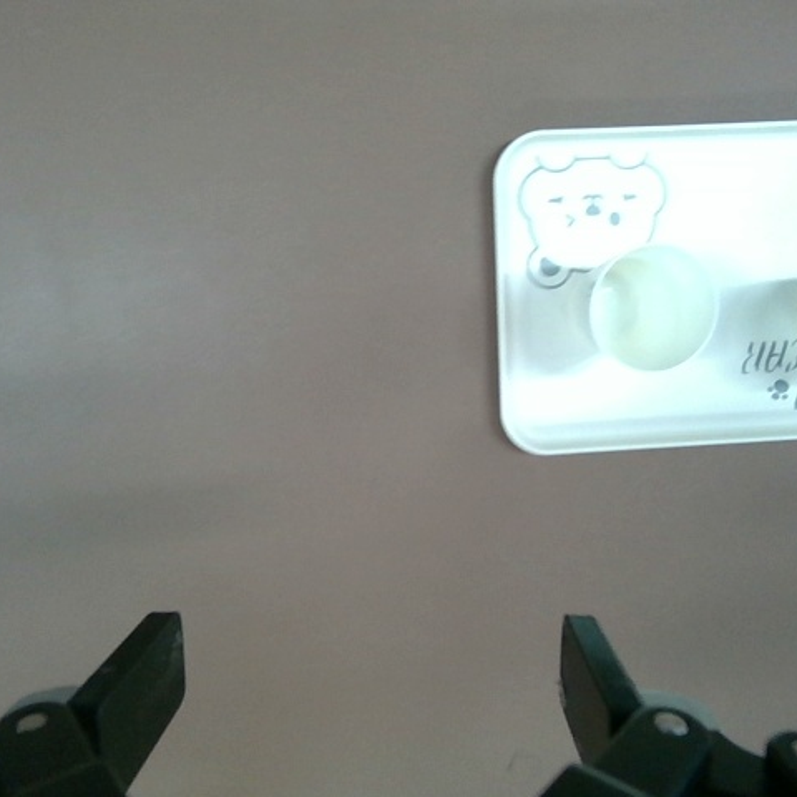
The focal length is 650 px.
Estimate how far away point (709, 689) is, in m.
0.505
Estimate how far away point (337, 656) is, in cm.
49.0
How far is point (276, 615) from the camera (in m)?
0.483
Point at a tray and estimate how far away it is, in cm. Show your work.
Position in the image: (784, 206)
Endpoints: (712, 125), (725, 442)
Span in the image = √((725 − 712)² + (442 − 125)²) = 317 px
True span ≈ 22.2 cm
Depth = focal length × true span / span in the image = 650 × 22.2 / 317 = 45.5 cm
